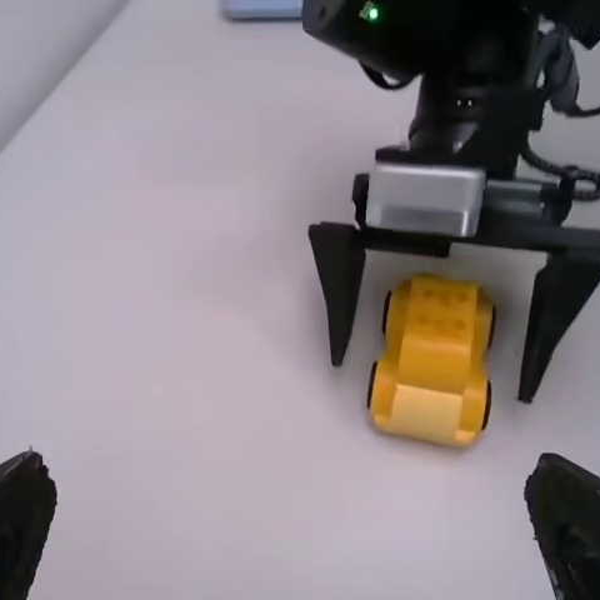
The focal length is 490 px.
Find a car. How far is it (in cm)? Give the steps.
Location: (431, 363)
Edges: (421, 440), (451, 279)
Size in pixels = √((451 − 421)² + (440 − 279)²) = 164 px
Physical size ≈ 8.6 cm
Distance = focal length × physical size / size in pixels = 490 × 8.6 / 164 = 25.7 cm
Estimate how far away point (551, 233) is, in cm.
21.4
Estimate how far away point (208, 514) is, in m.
0.26
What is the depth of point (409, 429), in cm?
25.1
